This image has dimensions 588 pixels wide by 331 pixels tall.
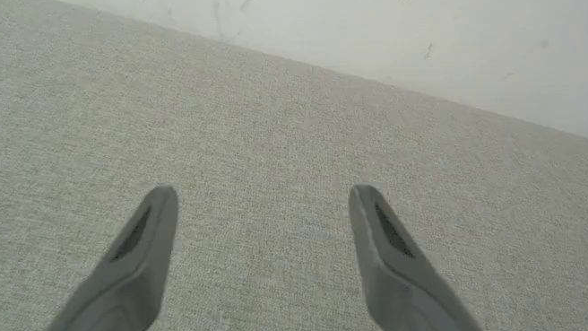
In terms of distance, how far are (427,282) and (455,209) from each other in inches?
8.28

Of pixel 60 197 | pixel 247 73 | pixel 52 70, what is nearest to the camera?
pixel 60 197

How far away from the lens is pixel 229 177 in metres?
0.25

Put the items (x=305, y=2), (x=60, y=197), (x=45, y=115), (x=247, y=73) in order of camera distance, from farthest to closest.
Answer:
1. (x=305, y=2)
2. (x=247, y=73)
3. (x=45, y=115)
4. (x=60, y=197)

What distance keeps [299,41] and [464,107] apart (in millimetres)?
236

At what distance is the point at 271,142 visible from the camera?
28.5 centimetres

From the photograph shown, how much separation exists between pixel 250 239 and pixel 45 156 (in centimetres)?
12.1

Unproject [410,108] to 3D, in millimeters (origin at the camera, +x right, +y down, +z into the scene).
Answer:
(95, -47, 363)

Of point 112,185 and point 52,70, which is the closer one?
point 112,185

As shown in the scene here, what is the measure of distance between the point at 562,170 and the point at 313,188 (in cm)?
20.7

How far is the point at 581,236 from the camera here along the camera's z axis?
281 mm

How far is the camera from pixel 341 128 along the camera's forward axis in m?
0.31

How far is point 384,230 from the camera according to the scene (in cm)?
8.9

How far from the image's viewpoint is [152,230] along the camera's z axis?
0.09 metres

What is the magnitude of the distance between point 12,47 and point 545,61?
0.57 m

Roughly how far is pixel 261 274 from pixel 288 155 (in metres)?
0.09

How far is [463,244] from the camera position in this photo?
25.2 centimetres

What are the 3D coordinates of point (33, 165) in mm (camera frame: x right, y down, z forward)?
(-137, 0, 228)

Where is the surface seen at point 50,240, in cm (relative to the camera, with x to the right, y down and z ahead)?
(-11.0, 3.4, 19.8)

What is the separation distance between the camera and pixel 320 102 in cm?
33.8

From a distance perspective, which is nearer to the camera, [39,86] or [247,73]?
[39,86]

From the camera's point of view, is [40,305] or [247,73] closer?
[40,305]

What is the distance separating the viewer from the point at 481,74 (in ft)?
1.83
